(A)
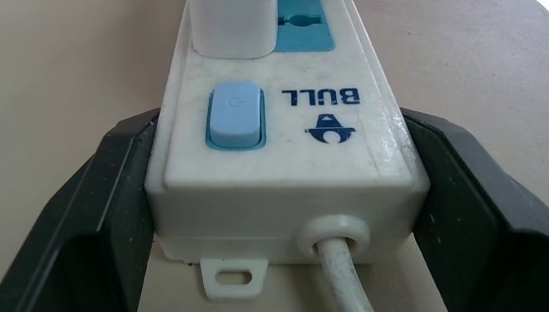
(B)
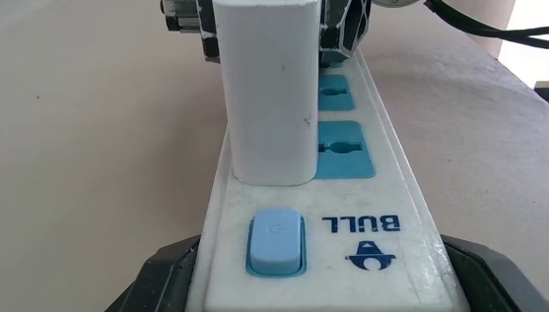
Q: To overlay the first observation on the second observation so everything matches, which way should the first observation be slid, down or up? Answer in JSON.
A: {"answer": "down"}
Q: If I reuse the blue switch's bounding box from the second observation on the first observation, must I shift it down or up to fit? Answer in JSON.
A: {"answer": "up"}
